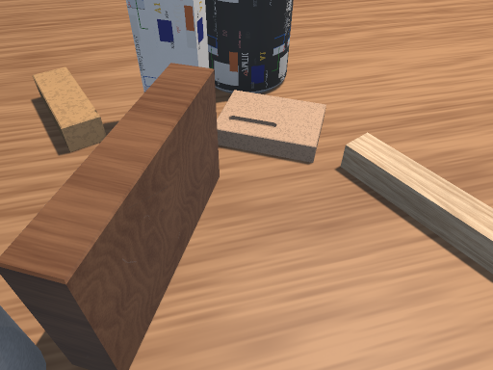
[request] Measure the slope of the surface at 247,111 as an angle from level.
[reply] 0 degrees.
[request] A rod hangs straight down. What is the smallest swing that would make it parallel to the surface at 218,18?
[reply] 0 degrees.
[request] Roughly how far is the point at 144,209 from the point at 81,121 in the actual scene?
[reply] 137 millimeters.
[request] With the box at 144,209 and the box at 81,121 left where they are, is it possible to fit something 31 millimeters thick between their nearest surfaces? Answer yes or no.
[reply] Yes.
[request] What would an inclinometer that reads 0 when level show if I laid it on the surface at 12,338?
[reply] 90 degrees.
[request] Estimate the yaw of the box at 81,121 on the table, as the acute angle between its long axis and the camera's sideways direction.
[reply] 56 degrees.
